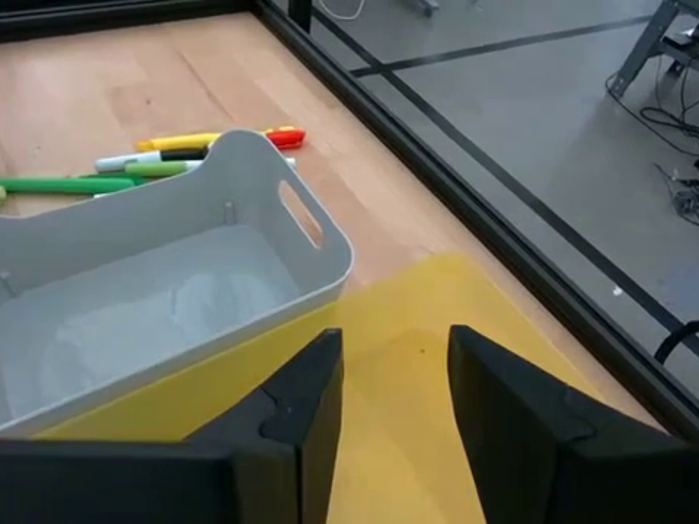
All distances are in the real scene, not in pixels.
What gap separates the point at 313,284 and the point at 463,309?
0.094 metres

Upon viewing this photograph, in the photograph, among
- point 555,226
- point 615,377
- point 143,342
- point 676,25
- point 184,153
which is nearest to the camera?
point 143,342

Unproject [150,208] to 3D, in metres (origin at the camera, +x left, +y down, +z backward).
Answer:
(0.129, -0.034, -0.304)

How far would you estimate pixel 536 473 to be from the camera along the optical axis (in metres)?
0.065

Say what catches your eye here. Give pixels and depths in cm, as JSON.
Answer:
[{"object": "yellow tray", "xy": [417, 335], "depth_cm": 31.3}, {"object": "grey tray", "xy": [127, 297], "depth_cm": 30.1}]

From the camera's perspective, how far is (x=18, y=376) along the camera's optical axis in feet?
0.851

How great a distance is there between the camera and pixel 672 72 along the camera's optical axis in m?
2.426

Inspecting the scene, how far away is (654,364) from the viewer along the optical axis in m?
0.309

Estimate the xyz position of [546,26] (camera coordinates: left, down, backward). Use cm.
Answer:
(-117.7, -140.3, -281.4)

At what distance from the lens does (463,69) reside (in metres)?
2.352

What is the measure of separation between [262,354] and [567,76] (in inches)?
106.24

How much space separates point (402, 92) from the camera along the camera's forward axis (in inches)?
84.36

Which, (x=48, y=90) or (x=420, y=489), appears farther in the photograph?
(x=48, y=90)

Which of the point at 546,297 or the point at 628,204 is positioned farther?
the point at 628,204

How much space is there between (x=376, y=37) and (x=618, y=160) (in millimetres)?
1321

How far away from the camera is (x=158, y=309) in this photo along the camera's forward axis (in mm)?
299

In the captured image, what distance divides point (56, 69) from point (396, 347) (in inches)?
16.72

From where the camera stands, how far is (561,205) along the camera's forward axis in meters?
1.785
